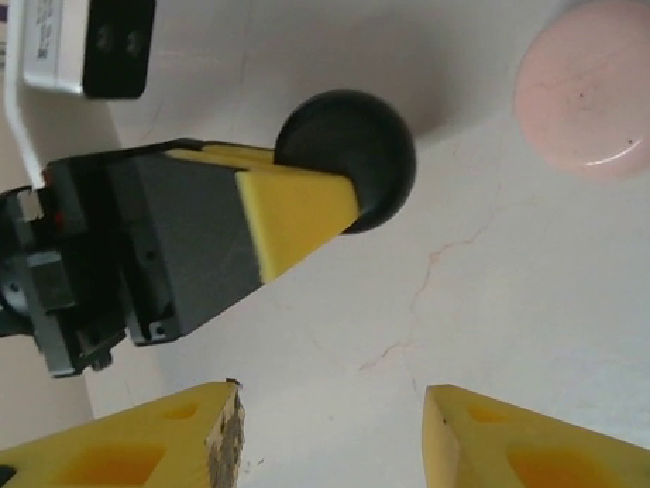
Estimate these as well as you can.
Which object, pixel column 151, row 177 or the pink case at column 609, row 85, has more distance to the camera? Pixel column 151, row 177.
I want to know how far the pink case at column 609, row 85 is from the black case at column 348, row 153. About 0.077 metres.
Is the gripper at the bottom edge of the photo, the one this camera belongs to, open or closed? The gripper at the bottom edge is open, with a clear gap between its yellow fingers.
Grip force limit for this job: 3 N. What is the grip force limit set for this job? 3 N
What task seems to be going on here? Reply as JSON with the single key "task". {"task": "handling a round black object with a robot gripper"}
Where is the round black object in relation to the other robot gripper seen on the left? The round black object is at the tip of the other gripper, next to its yellow fingers.
